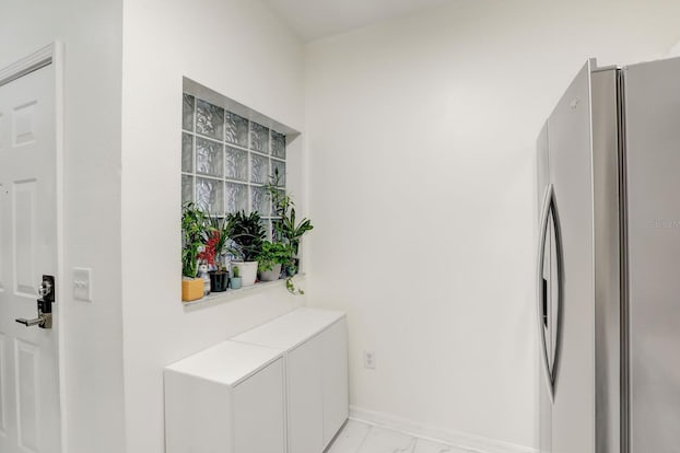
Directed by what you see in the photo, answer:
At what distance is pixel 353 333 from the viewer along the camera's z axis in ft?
7.43

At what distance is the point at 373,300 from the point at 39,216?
6.08ft

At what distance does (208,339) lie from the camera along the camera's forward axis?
1.58 metres

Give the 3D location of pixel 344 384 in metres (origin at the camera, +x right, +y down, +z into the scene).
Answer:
(0.03, 1.05, 2.13)

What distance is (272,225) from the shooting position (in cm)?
235

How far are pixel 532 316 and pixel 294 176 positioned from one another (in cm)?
180

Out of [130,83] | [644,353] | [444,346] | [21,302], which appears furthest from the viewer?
[444,346]

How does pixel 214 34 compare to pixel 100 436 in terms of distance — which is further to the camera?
pixel 214 34

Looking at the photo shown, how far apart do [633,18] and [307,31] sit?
1.88 metres

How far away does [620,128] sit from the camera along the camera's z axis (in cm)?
81

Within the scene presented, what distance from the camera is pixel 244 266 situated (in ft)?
6.20

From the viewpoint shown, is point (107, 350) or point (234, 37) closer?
point (107, 350)

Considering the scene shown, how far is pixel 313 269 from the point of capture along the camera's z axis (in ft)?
7.91

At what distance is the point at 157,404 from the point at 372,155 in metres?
1.80

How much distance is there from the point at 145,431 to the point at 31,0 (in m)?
1.97

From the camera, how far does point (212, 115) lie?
6.07 feet

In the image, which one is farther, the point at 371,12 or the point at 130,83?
the point at 371,12

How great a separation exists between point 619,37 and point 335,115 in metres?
1.63

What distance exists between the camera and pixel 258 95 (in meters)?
1.93

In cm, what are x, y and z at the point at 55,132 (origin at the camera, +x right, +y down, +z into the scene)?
(-122, -40, 136)

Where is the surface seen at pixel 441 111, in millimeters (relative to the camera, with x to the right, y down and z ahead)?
(643, -734, 2018)

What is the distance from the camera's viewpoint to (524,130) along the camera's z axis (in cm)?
181

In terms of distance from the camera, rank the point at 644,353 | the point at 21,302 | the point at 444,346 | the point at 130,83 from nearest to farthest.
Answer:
1. the point at 644,353
2. the point at 130,83
3. the point at 21,302
4. the point at 444,346
